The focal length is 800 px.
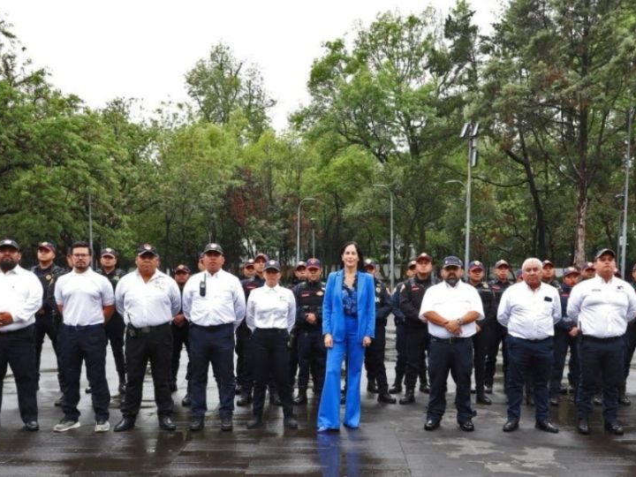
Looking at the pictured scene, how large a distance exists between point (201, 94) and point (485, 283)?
51673 millimetres

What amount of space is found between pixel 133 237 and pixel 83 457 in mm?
42124

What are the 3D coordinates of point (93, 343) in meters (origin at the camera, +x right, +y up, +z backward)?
(-2.28, -1.06, -8.15)

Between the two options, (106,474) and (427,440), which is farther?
(427,440)

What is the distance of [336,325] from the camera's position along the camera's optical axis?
809cm

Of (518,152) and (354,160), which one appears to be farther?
(354,160)

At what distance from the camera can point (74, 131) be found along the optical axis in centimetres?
3593

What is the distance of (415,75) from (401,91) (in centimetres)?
443

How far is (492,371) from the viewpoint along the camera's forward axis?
1091 centimetres

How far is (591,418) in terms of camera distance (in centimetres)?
898

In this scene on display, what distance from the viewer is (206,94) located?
60.0 meters

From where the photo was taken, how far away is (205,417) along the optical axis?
29.2ft

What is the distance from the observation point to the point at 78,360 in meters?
8.24

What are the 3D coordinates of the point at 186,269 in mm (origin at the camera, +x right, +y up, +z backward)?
(-1802, -431, -11044)

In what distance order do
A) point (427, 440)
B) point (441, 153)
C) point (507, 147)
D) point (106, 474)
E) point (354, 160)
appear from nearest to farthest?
point (106, 474)
point (427, 440)
point (507, 147)
point (441, 153)
point (354, 160)

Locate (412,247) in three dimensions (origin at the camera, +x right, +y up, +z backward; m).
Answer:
(5.51, -0.54, -46.81)

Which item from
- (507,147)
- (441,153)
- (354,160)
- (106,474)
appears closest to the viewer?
(106,474)

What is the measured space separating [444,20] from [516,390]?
36.0 metres

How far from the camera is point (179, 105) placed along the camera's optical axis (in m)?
53.7

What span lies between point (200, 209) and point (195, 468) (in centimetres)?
4082

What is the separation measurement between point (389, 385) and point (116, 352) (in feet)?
13.3

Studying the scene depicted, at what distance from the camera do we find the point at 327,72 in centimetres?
4928

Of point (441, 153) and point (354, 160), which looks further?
point (354, 160)
